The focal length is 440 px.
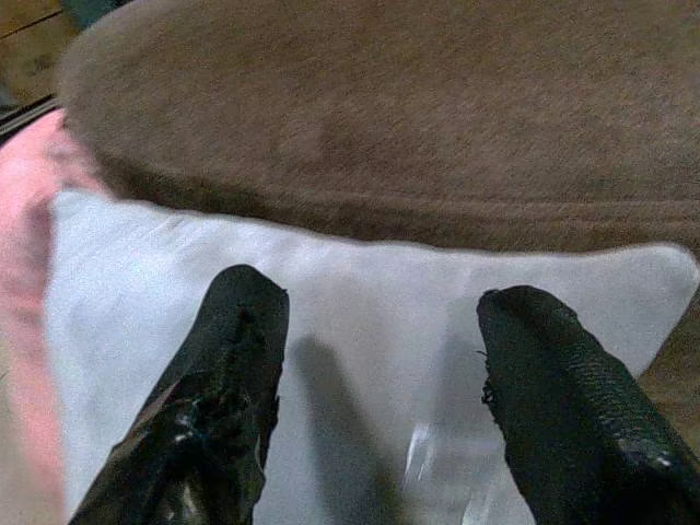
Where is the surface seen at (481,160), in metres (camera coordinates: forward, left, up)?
(0.162, -0.048, 0.036)

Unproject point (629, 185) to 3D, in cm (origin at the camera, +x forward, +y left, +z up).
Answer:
(14.5, -9.1, 2.4)

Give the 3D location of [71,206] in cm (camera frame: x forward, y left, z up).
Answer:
(23.2, 14.5, 2.8)

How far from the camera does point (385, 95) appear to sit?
0.587ft

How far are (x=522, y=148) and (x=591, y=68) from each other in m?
0.04

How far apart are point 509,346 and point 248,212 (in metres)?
0.15

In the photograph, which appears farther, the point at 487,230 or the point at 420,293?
the point at 487,230

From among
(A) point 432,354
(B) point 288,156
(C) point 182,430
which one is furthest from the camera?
(B) point 288,156

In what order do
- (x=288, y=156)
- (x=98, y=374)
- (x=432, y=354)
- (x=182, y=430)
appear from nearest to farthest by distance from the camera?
(x=182, y=430) → (x=432, y=354) → (x=98, y=374) → (x=288, y=156)

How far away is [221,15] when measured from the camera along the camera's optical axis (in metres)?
0.23

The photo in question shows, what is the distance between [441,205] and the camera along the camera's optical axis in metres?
0.17

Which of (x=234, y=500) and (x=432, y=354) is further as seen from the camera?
(x=432, y=354)

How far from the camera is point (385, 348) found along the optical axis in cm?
12.3

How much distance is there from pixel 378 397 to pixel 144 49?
235 mm

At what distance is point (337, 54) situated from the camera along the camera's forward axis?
0.19 meters

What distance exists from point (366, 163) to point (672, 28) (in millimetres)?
114

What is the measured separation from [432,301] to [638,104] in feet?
0.33

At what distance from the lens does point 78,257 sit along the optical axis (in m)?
0.19

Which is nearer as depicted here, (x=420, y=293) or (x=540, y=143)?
(x=420, y=293)

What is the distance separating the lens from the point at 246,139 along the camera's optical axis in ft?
0.65

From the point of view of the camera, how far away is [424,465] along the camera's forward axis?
109 mm

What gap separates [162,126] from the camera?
222mm

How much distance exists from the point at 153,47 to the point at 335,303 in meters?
0.20
